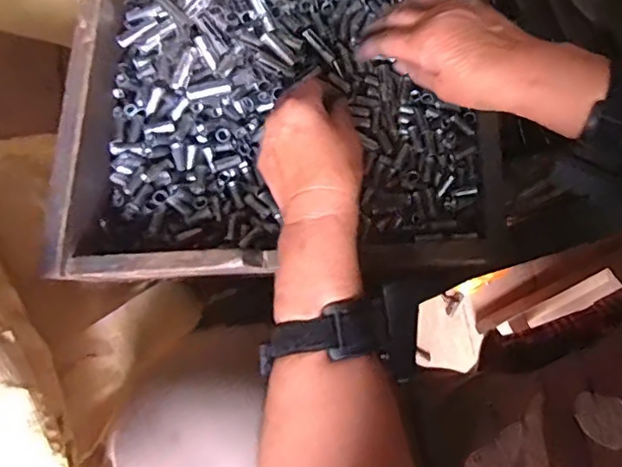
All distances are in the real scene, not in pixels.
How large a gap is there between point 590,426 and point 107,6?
0.49 m

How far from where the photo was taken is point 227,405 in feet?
1.45

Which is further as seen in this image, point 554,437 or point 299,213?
point 299,213

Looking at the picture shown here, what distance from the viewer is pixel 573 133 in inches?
14.55

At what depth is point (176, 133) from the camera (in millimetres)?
521

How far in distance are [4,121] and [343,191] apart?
0.88 m

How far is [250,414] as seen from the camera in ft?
1.46

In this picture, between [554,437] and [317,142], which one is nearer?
[554,437]

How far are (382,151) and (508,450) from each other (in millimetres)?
270

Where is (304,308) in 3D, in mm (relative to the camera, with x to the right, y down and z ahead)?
(-1, 47, 396)

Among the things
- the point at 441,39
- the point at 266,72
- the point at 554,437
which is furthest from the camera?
the point at 266,72

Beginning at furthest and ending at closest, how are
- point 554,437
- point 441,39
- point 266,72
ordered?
point 266,72, point 441,39, point 554,437

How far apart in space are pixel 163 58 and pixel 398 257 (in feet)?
0.89

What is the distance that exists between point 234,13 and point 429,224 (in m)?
0.25

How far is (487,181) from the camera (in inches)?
18.00

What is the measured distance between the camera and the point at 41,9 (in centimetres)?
79.0

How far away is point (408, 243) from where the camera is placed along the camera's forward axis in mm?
476

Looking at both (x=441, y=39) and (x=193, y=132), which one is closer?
(x=441, y=39)

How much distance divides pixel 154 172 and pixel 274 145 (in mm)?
132

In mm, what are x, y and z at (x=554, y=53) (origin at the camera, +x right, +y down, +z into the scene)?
(170, -126, 361)

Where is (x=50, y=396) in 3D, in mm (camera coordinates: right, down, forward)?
(-167, 102, 439)

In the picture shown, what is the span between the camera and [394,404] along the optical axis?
402mm

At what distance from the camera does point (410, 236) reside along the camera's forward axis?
47.9cm
